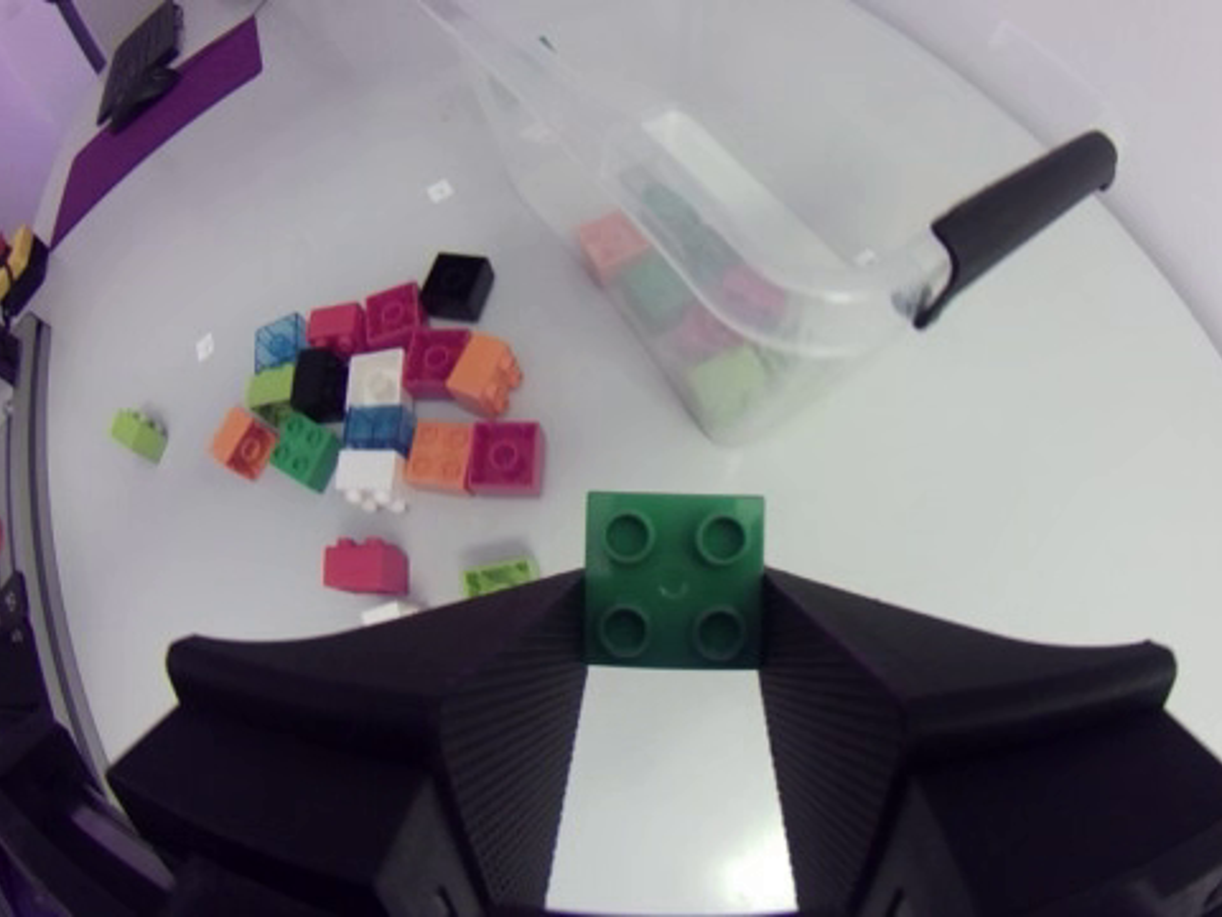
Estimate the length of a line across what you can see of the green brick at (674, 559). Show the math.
Actual size ≈ 2.9 cm
Edges: (672, 669), (676, 495)
Apparent size = √((676 - 672)² + (669 - 495)²) = 174 px
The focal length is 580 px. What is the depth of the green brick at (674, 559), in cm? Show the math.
Depth = focal length · actual size / apparent size = 580 · 2.9 / 174 = 9.7 cm
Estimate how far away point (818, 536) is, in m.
0.270
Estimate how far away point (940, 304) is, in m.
0.117
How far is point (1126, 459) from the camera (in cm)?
29.1
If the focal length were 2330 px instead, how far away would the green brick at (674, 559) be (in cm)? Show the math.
Depth = focal length · actual size / apparent size = 2330 · 2.9 / 174 = 38.8 cm
